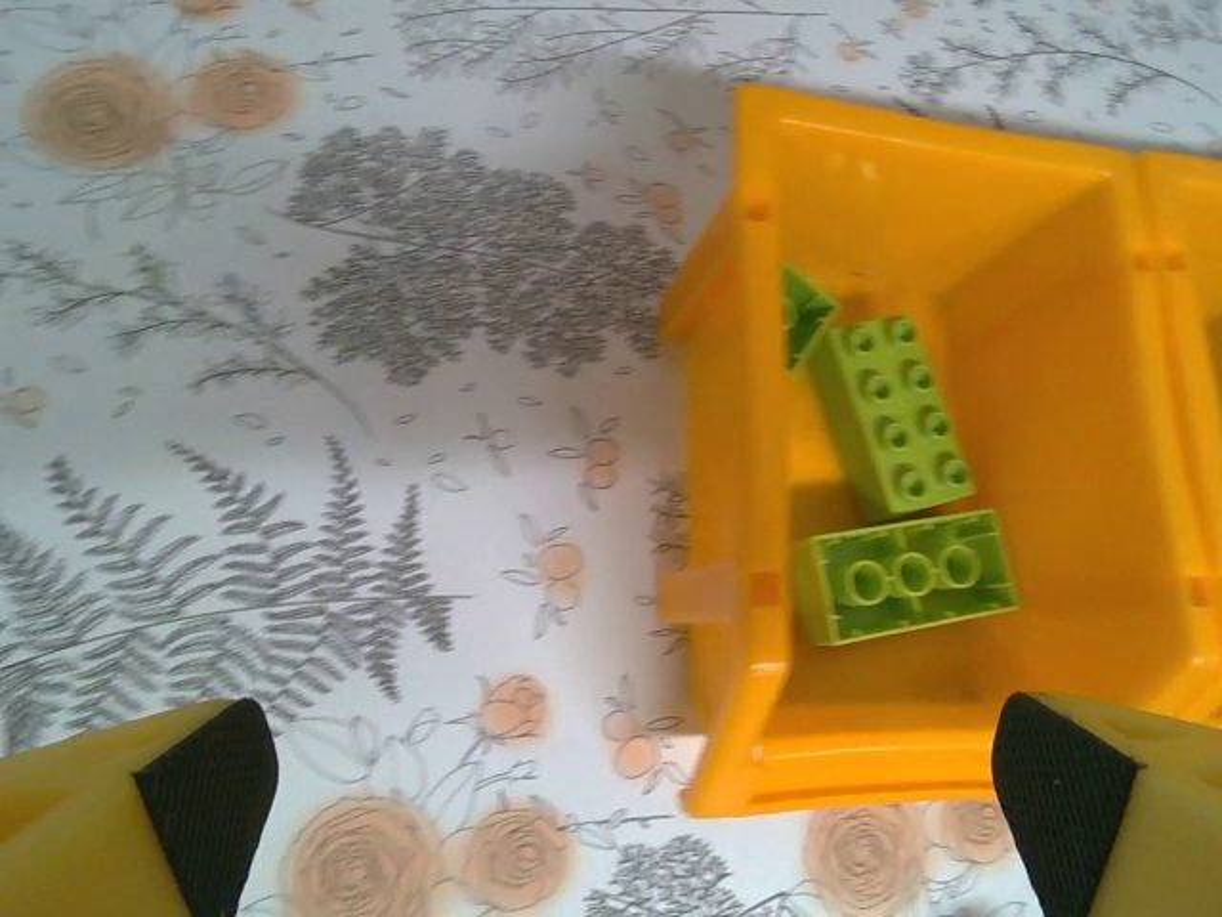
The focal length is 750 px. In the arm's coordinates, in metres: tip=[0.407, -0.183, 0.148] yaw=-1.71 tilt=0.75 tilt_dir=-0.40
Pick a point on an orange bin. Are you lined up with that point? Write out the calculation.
Orange bin: at (1054, 266)
Going straight down, the gripper lands at: (527, 696)
Offset right in the picture ≈ 0.149 m
Offset up in the picture ≈ 0.121 m
Picture right, in the arm's axes = (cos(yaw), sin(yaw)) = (cos(-1.71), sin(-1.71)) = (-0.139, -0.990)
Picture up, in the arm's axes = (-sin(yaw), cos(yaw)) = (0.990, -0.139)
Move = offset right * picture right + offset up * picture up = 0.149 * (-0.139, -0.990) + 0.121 * (0.990, -0.139) = (0.099, -0.164) m
Target = tip + move = (0.407, -0.183) + (0.099, -0.164) = (0.506, -0.347) m
Distance to move = sqrt(0.099^2 + (-0.164)^2) = 0.192 m
Lined up (within 0.02 m)? 0.192 >= 0.02, so no
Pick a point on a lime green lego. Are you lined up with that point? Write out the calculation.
Lime green lego: at (936, 572)
Going straight down, the gripper lands at: (527, 696)
Offset right in the picture ≈ 0.121 m
Offset up in the picture ≈ 0.034 m
Picture right, in the arm's axes = (cos(yaw), sin(yaw)) = (cos(-1.71), sin(-1.71)) = (-0.139, -0.990)
Picture up, in the arm's axes = (-sin(yaw), cos(yaw)) = (0.990, -0.139)
Move = offset right * picture right + offset up * picture up = 0.121 * (-0.139, -0.990) + 0.034 * (0.990, -0.139) = (0.017, -0.125) m
Target = tip + move = (0.407, -0.183) + (0.017, -0.125) = (0.424, -0.308) m
Distance to move = sqrt(0.017^2 + (-0.125)^2) = 0.126 m
Lined up (within 0.02 m)? 0.126 >= 0.02, so no
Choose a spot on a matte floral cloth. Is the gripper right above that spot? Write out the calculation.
Matte floral cloth: at (340, 453)
Going straight down, the gripper lands at: (527, 696)
Offset right in the picture ≈ -0.056 m
Offset up in the picture ≈ 0.070 m
Picture right, in the arm's axes = (cos(yaw), sin(yaw)) = (cos(-1.71), sin(-1.71)) = (-0.139, -0.990)
Picture up, in the arm's axes = (-sin(yaw), cos(yaw)) = (0.990, -0.139)
Move = offset right * picture right + offset up * picture up = -0.056 * (-0.139, -0.990) + 0.070 * (0.990, -0.139) = (0.077, 0.046) m
Target = tip + move = (0.407, -0.183) + (0.077, 0.046) = (0.484, -0.137) m
Distance to move = sqrt(0.077^2 + 0.046^2) = 0.090 m
Lined up (within 0.02 m)? 0.090 >= 0.02, so no
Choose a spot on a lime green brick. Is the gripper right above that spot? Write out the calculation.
Lime green brick: at (808, 306)
Going straight down, the gripper lands at: (527, 696)
Offset right in the picture ≈ 0.085 m
Offset up in the picture ≈ 0.117 m
Picture right, in the arm's axes = (cos(yaw), sin(yaw)) = (cos(-1.71), sin(-1.71)) = (-0.139, -0.990)
Picture up, in the arm's axes = (-sin(yaw), cos(yaw)) = (0.990, -0.139)
Move = offset right * picture right + offset up * picture up = 0.085 * (-0.139, -0.990) + 0.117 * (0.990, -0.139) = (0.104, -0.100) m
Target = tip + move = (0.407, -0.183) + (0.104, -0.100) = (0.511, -0.283) m
Distance to move = sqrt(0.104^2 + (-0.100)^2) = 0.144 m
Lined up (within 0.02 m)? 0.144 >= 0.02, so no
